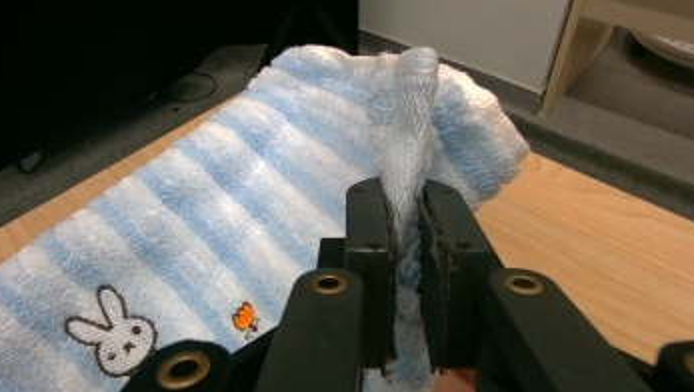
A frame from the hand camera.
which nearer the spot at pixel (649, 3) vs the thin white hem at (409, 139):
The thin white hem at (409, 139)
additional distance the spot at pixel (255, 227) beyond the spot at pixel (507, 353):
8.4 centimeters
camera-to-spot at pixel (435, 95) distance:
11.3 centimeters
depth reading for the spot at pixel (673, 177):
111.4 centimeters
measured depth of the spot at pixel (91, 161):
132.4 centimeters
camera range to the spot at pixel (381, 29):
152.4 centimeters
d(the spot at pixel (649, 3), the thin white hem at (409, 139)):
123.3 centimeters
